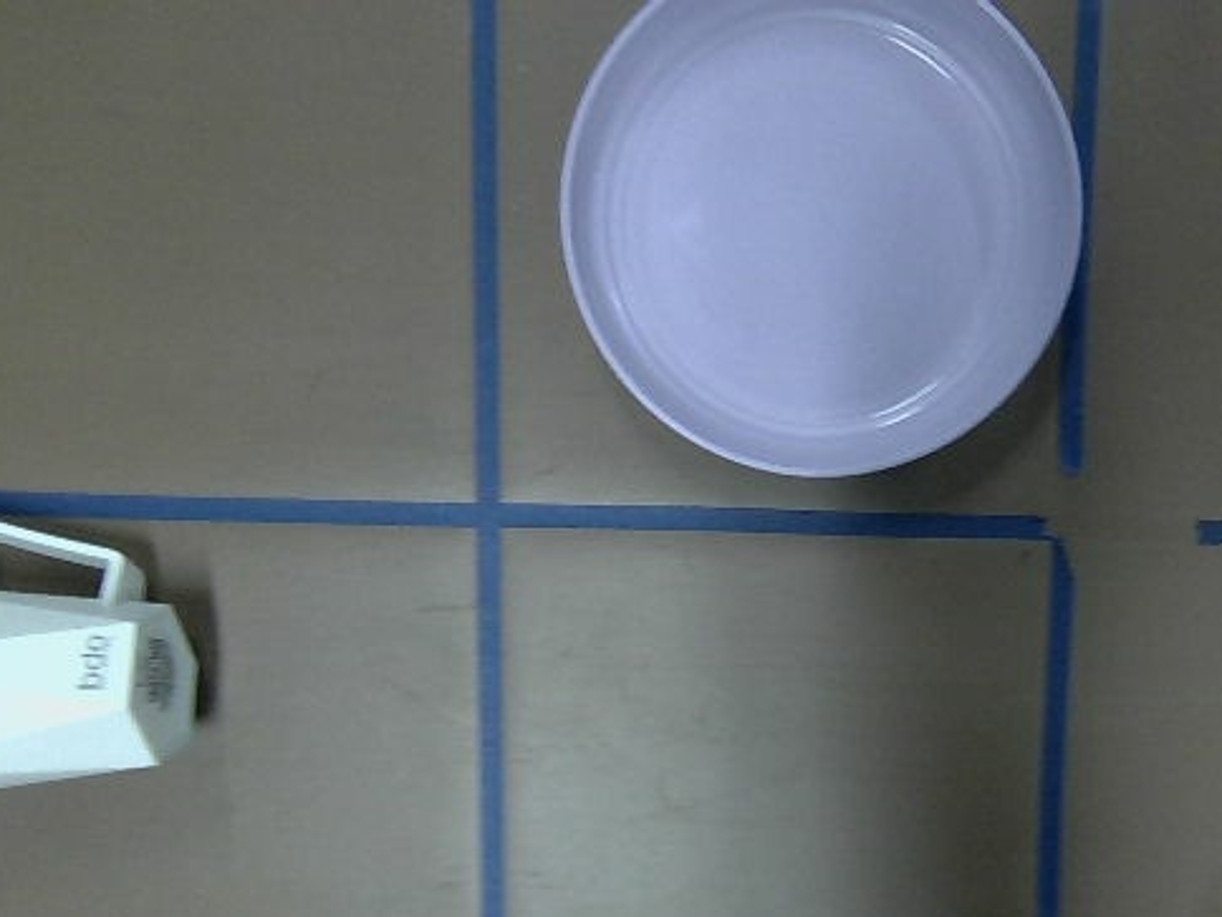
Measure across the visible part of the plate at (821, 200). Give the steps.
Actual span ≈ 19.9 cm
Opposite edges: (564, 238), (1079, 238)
Span in the image = 1079 - 564 = 515 px
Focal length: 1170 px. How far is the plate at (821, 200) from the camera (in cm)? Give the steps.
Distance from the camera = focal length · actual span / span in the image = 1170 · 19.9 / 515 = 45.2 cm
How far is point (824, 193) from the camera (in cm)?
46.7
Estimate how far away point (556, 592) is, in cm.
49.0
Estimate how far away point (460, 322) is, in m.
0.47
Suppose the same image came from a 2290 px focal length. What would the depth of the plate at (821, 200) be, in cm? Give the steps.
Distance from the camera = focal length · actual span / span in the image = 2290 · 19.9 / 515 = 88.5 cm
